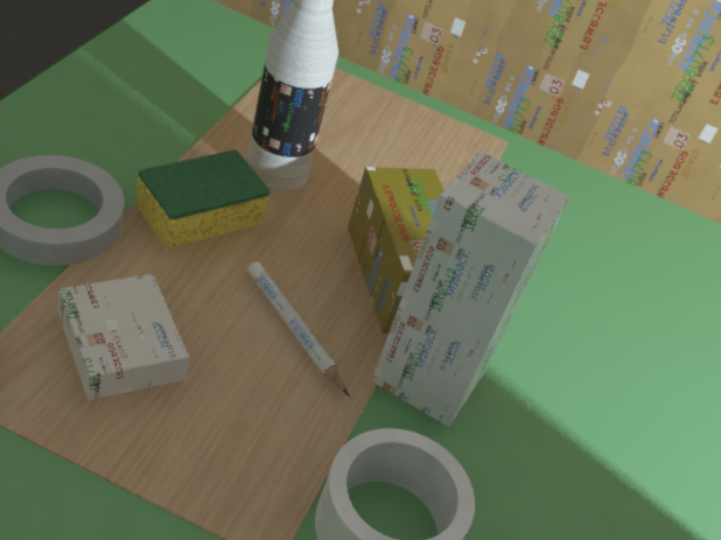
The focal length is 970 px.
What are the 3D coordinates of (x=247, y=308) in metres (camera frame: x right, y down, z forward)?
(-0.091, 0.031, 0.787)

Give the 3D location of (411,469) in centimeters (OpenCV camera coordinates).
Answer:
(3.6, 14.0, 68.3)

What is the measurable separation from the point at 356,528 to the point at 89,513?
6.84 inches

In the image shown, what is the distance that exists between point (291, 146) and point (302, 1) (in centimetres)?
13.4

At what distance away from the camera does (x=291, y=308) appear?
782 mm

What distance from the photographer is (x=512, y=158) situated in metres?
1.035

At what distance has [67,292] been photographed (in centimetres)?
72.0

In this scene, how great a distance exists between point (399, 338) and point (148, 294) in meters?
0.193

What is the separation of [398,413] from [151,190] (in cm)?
27.5

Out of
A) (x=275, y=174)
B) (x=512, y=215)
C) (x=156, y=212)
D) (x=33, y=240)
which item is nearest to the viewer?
(x=512, y=215)

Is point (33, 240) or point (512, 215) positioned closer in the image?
point (512, 215)

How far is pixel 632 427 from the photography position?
2.600 feet

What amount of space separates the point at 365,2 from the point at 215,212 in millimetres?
473

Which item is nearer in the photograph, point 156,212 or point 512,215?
point 512,215

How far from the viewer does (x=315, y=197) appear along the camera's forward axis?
90.8 cm

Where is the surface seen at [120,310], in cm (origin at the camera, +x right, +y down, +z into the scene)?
(-17.7, 3.0, 71.9)

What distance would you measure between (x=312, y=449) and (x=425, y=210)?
23.0 centimetres

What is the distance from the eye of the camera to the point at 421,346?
0.713m

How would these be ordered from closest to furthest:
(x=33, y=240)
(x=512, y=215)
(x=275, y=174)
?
(x=512, y=215), (x=33, y=240), (x=275, y=174)

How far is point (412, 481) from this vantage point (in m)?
0.690

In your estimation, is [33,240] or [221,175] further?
[221,175]

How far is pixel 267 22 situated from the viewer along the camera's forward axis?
4.095 ft

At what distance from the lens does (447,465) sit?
0.661m
